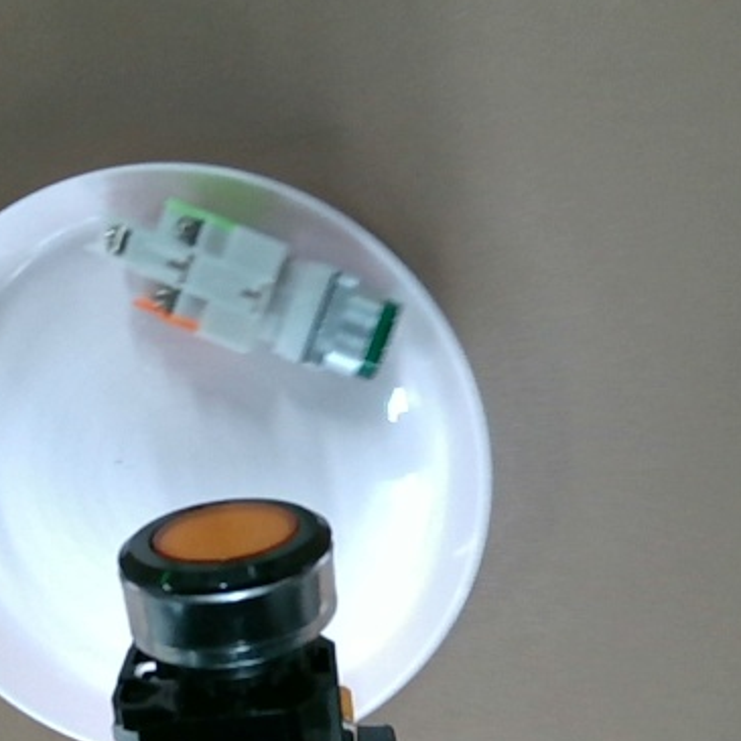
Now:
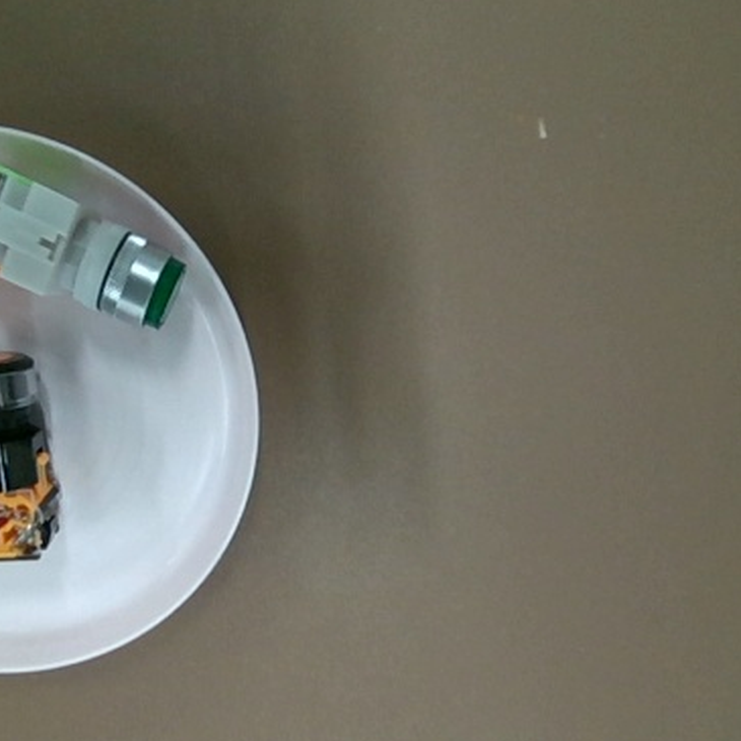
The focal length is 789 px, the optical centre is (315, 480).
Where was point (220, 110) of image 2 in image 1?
[427, 122]
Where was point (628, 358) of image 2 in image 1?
out of view
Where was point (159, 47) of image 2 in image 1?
[356, 56]
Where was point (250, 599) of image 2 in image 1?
[467, 675]
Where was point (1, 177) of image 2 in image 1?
[198, 223]
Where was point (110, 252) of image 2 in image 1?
[318, 298]
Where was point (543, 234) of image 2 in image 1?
out of view
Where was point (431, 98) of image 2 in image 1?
[680, 83]
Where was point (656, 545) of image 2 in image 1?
out of view
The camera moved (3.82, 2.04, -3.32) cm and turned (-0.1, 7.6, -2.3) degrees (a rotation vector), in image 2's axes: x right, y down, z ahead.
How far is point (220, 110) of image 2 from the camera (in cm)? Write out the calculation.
In image 1: (427, 122)
Lens distortion: small
With the camera's turn undone = (427, 122) rotated by (0.1, -7.6, 2.3) degrees = (336, 127)
Disparity in x = 336 - 220 = 116 px
Pixels from centre = 336 - 315 = 21 px
Depth = (focal length * move right - pixels from centre * move ahead) / disparity = (789 * 3.82 - 21 * (-3.32)) / 116 = (3013.98 - (-69.72)) / 116 = 3083.7 / 116 = 26.6 cm
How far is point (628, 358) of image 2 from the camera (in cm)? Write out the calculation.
In image 1: out of view, so can't triangulate
Estimated depth ~ 28.9 cm
